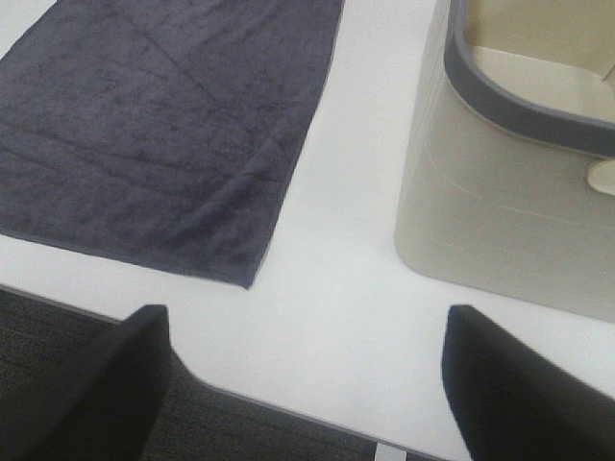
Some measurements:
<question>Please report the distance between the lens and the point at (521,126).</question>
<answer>~0.233 m</answer>
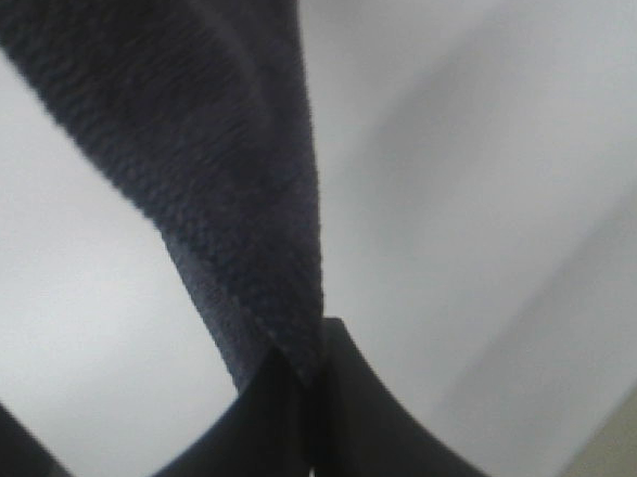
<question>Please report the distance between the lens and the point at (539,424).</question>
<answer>~0.387 m</answer>
